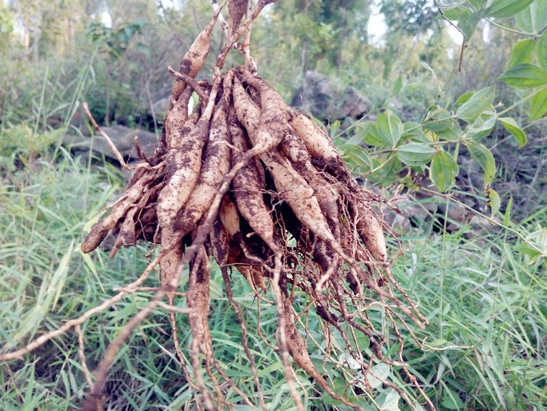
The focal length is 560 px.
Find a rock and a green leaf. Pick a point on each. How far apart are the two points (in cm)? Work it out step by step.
Rock: at (118, 140), depth ≈ 204.4 cm
Green leaf: at (483, 159), depth ≈ 85.9 cm
Difference across the image ≈ 89.4 cm
Depth difference = 204.4 − 85.9 = 118.5 cm
Distance = √(difference across the image² + depth difference²) = √(89.4² + 118.5²) = 148.4 cm
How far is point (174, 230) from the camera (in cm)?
63.0
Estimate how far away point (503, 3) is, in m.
0.718
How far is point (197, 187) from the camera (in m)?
0.652
